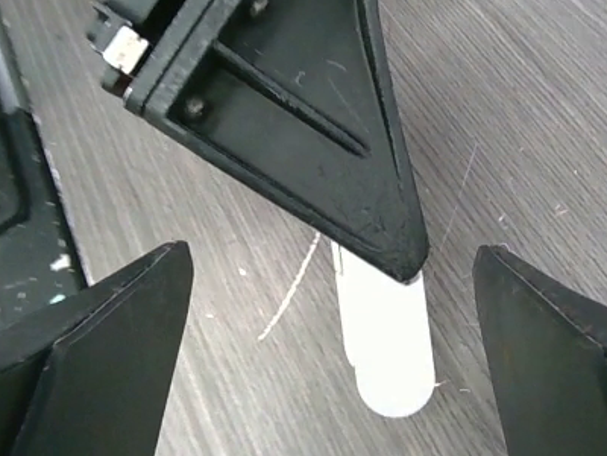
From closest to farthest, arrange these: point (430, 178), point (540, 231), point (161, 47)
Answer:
point (161, 47), point (540, 231), point (430, 178)

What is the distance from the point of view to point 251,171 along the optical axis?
14.8 cm

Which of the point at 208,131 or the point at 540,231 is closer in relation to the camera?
the point at 208,131

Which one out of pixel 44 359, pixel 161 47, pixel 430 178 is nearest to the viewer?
pixel 44 359

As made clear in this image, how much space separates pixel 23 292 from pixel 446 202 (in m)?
0.205

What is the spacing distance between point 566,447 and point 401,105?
19.9 cm

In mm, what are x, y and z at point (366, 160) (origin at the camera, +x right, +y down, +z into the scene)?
(17, -18, 154)

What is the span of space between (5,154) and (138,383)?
0.246 m

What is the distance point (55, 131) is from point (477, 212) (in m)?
0.227

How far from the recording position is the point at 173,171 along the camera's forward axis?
0.295m

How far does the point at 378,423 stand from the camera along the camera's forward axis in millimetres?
230

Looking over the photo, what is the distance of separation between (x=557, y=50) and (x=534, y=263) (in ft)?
0.323

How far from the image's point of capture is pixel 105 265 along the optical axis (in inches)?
11.39

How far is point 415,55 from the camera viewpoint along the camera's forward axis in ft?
0.903

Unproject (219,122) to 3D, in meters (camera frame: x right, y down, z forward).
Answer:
(-0.021, -0.026, 0.148)

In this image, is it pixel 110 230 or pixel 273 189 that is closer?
pixel 273 189

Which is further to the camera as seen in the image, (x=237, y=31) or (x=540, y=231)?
(x=540, y=231)

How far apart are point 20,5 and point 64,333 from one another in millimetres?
347

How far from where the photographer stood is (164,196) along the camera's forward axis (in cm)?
29.2

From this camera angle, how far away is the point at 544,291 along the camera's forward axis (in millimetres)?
108

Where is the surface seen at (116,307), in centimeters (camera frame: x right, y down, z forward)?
(-3.2, 1.4, 10.7)

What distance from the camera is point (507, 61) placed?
26.0 centimetres

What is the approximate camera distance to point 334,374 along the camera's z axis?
24.1cm
